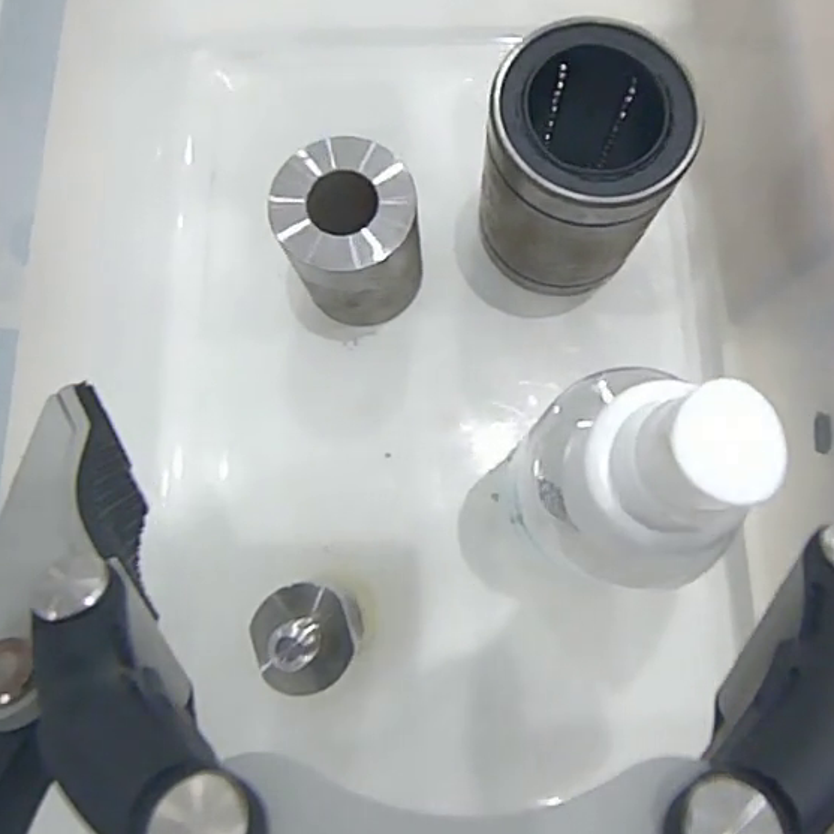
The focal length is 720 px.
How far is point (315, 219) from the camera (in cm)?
18.4
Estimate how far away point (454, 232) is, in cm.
23.6
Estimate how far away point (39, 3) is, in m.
0.159
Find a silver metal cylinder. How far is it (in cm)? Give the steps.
Pixel: (339, 195)
Edges: (292, 266), (415, 192)
Size in pixels = √((415 - 292)² + (266 - 192)²) = 144 px
True size ≈ 3.6 cm
Depth = focal length · true size / size in pixels = 720 · 3.6 / 144 = 18.0 cm
